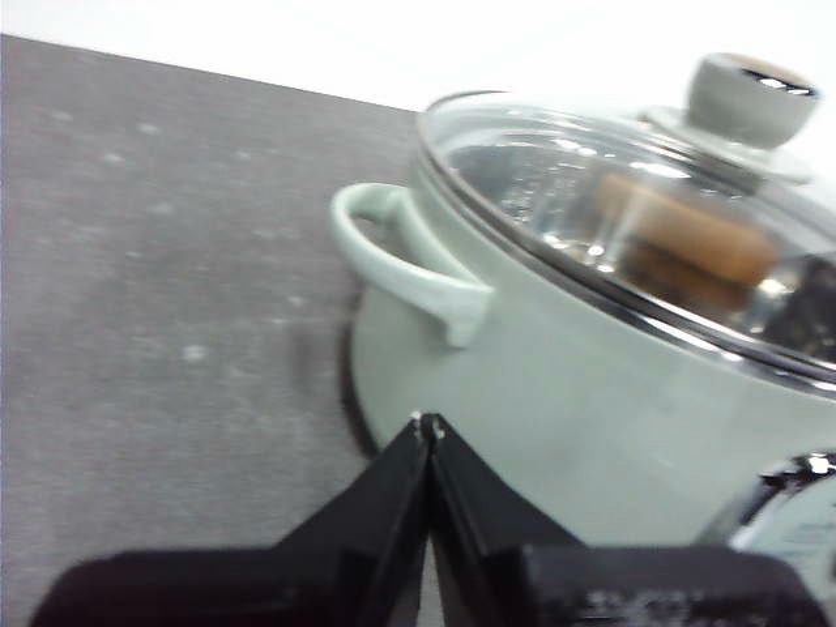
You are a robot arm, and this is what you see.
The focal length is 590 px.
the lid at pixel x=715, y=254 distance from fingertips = 240 mm.
